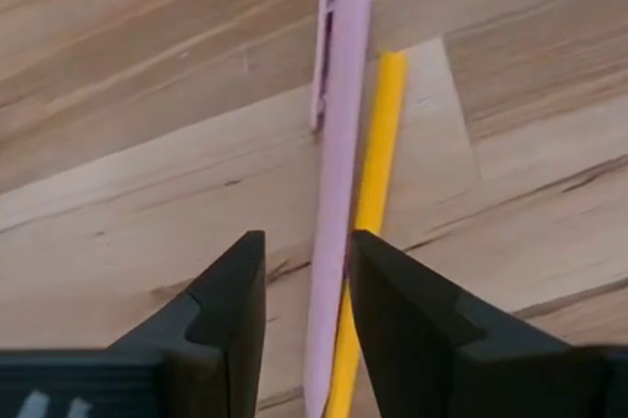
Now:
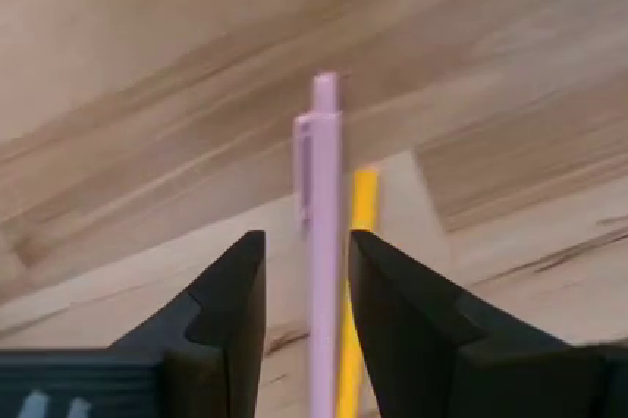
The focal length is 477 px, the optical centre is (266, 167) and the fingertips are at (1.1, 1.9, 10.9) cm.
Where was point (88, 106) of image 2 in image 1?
out of view
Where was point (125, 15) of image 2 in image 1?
out of view
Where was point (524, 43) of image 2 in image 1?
out of view
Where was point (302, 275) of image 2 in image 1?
[311, 187]
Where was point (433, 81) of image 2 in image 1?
out of view
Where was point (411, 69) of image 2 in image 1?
out of view
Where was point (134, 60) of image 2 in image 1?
out of view
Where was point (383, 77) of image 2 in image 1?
out of view
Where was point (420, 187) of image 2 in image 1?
[449, 83]
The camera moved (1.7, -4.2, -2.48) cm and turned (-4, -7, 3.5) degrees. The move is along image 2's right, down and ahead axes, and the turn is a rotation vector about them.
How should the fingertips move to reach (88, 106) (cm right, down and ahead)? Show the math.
Same point in image 1: out of view, so can't triangulate
Depth by eye ≈ 15.4 cm
Right of the camera = (x − centre x) × depth / focal length = (88 − 266) × 15.4 / 477 = -5.7 cm
Down from the camera = (y − centre y) × depth / focal length = (106 − 167) × 15.4 / 477 = -2.0 cm
Offset = (right, down, depth) − fingertips = (-5.7, -2.0, 15.4) − (1.1, 1.9, 10.9) = (-6.8, -3.9, 4.5) cm
Between the fingers? no
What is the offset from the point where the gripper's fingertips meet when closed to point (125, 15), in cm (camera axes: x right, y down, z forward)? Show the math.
Same point in image 1: out of view, so can't triangulate
Depth by eye ≈ 14.3 cm
Right of the camera = (x − centre x) × depth / focal length = (125 − 266) × 14.3 / 477 = -4.2 cm
Down from the camera = (y − centre y) × depth / focal length = (15 − 167) × 14.3 / 477 = -4.6 cm
Offset = (right, down, depth) − fingertips = (-4.2, -4.6, 14.3) − (1.1, 1.9, 10.9) = (-5.3, -6.5, 3.4) cm
Between the fingers? no
